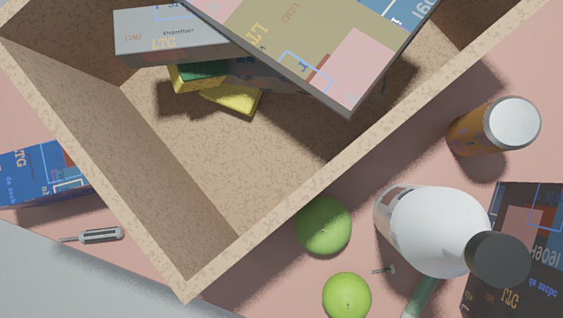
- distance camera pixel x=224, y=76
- Roughly 0.467 metres.
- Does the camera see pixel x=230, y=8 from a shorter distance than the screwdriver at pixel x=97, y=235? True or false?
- True.
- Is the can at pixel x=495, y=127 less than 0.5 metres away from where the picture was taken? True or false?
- True.
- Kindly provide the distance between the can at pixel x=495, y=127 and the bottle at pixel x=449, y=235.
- Roughly 0.164 metres.
